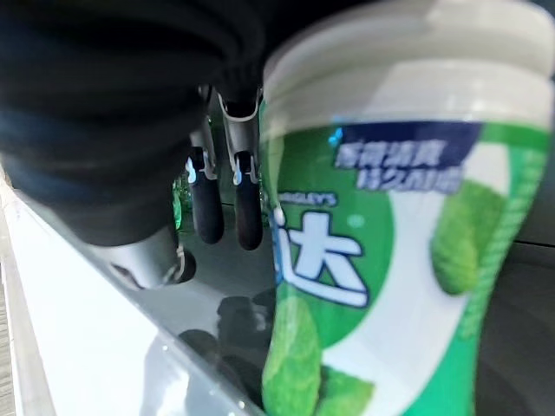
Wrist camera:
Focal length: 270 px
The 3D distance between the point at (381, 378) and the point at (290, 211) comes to 5 cm.
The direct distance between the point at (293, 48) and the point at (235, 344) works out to 14 cm.
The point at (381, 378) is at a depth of 6 cm.
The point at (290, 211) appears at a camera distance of 6 cm.
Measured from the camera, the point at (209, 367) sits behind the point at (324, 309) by 6 cm.
